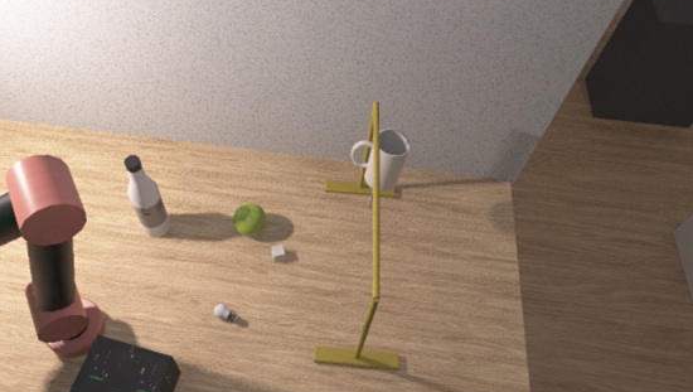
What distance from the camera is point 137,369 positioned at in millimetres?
884

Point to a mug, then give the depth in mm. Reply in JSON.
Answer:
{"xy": [388, 164], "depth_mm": 1006}

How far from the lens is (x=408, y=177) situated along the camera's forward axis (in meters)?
1.294

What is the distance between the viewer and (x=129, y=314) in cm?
103.5

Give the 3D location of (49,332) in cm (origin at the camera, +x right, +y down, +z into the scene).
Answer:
(-50.8, 23.4, 87.4)

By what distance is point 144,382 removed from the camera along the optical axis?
87.4 centimetres

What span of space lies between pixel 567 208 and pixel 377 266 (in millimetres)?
1620

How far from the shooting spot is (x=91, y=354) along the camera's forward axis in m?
0.890

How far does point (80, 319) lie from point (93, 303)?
11.5 cm

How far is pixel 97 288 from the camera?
105.9cm

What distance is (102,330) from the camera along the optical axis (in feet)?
3.264

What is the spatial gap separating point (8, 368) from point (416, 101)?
95.1 centimetres

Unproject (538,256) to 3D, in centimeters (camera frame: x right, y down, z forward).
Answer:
(70.3, 22.4, 209.3)

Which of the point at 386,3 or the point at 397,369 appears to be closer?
the point at 386,3

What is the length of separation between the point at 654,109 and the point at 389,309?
6.249ft

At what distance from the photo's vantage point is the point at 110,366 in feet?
2.896

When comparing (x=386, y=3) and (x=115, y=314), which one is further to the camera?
(x=115, y=314)
